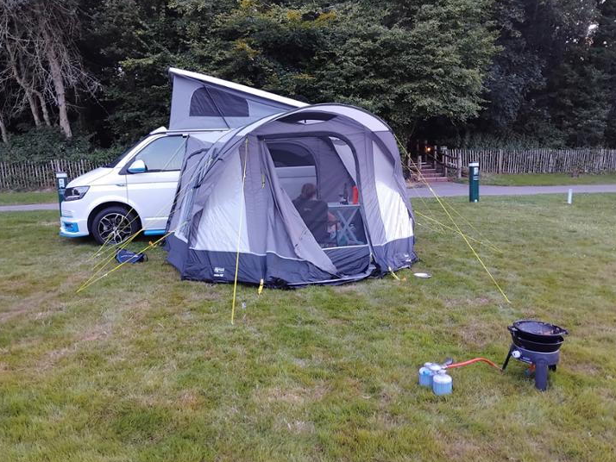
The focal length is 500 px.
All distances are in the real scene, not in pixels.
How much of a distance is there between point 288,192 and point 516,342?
138 inches

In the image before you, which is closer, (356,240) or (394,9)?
(356,240)

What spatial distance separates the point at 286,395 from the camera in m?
3.23

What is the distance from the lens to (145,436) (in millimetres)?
2789

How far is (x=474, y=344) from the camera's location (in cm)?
400

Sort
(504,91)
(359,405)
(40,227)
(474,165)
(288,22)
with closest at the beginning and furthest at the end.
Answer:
(359,405)
(40,227)
(474,165)
(288,22)
(504,91)

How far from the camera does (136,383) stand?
3.36 m

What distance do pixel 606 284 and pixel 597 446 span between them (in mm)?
3501

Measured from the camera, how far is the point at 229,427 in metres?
2.88

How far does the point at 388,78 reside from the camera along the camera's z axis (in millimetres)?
16562

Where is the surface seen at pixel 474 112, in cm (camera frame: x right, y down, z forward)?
(571, -406, 1716)

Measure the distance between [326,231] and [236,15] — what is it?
1218 cm

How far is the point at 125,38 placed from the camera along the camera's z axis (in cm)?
1770

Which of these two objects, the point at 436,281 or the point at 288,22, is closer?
the point at 436,281

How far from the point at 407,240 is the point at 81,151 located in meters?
14.8

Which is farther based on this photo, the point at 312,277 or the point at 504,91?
the point at 504,91

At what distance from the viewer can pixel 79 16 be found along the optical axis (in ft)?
60.1

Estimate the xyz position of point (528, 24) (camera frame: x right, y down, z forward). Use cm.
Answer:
(980, -918, 2240)

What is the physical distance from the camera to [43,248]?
763 centimetres

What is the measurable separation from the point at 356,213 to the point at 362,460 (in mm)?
3963

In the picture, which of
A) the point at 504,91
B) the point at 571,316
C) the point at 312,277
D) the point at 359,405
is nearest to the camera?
the point at 359,405

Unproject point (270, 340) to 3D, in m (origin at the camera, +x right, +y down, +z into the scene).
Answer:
(-0.31, 0.91, 4.08)

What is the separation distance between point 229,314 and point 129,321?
0.90m
